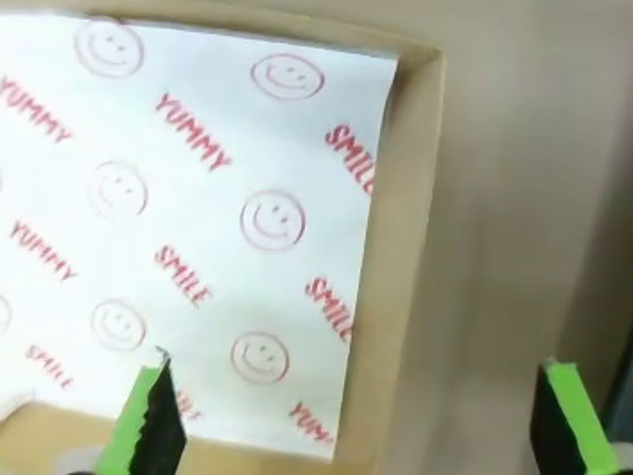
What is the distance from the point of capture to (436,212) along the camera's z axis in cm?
17.6

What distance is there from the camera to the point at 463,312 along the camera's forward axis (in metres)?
0.185

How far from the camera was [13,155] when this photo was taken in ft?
0.536

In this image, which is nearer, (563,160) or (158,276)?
(563,160)

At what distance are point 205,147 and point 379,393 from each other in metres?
0.091

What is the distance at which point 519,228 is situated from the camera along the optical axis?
17.5cm

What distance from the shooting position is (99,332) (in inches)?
7.79

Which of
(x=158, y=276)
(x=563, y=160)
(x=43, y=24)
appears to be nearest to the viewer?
(x=43, y=24)

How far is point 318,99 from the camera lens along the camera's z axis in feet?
0.531

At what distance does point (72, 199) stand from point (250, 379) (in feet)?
0.251

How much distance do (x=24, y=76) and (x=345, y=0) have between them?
0.283 ft

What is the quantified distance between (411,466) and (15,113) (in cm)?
16.2

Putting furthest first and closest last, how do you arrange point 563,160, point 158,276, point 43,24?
1. point 158,276
2. point 563,160
3. point 43,24

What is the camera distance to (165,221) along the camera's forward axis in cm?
18.2

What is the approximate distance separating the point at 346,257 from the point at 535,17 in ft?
0.275

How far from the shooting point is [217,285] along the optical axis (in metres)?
0.190

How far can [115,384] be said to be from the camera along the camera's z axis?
20.4 cm

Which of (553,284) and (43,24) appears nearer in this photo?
(43,24)

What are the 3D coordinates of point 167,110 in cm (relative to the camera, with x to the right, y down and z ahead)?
(-3.9, -3.3, 16.5)

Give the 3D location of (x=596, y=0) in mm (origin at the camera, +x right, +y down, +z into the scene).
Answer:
(74, -62, 152)

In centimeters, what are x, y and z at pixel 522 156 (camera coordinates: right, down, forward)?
(5.6, -2.2, 16.8)
